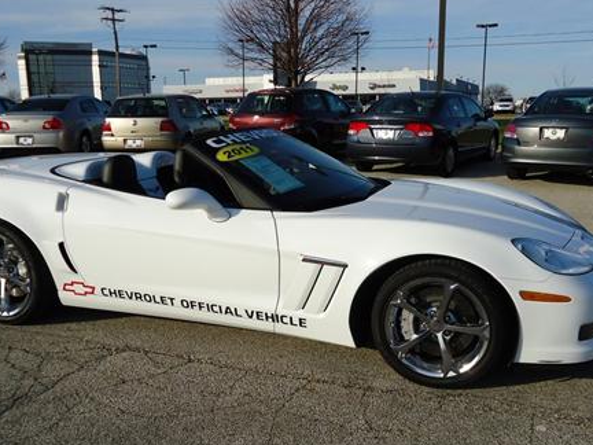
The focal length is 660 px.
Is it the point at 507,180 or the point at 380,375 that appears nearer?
the point at 380,375

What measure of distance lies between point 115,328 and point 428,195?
2066mm

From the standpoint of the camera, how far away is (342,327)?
326cm

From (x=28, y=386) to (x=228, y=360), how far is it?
1022 mm

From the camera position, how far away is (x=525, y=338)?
3003 millimetres

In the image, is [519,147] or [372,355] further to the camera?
[519,147]

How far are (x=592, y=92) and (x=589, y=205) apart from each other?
255 centimetres

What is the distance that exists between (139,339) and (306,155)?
1.54 metres

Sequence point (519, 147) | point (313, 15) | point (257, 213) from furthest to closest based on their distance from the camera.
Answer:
point (313, 15), point (519, 147), point (257, 213)

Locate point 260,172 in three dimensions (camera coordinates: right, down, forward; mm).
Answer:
(-205, -281, 3734)

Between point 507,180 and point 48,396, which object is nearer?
point 48,396

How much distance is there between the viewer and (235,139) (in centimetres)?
399

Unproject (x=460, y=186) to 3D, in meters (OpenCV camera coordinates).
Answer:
(1.08, -0.24, 4.35)

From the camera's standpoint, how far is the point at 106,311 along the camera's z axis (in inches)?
165

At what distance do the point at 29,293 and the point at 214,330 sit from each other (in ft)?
3.88

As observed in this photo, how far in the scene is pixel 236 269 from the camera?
11.2 ft

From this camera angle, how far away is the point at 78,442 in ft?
8.97

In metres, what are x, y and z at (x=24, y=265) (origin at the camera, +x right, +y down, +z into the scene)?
(-1.71, 0.27, 4.12)

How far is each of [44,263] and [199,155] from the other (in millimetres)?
1171

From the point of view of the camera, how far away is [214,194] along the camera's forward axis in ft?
12.1

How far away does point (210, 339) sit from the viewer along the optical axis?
3.83 metres

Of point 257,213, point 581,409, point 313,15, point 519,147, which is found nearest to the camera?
point 581,409

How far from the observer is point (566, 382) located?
10.4ft
